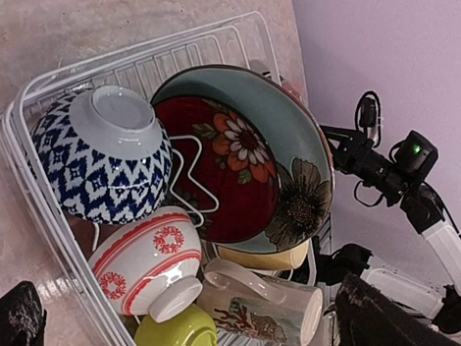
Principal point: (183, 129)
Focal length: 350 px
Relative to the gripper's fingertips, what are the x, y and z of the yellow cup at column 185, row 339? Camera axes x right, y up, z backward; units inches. 0.0, -6.5, -8.6
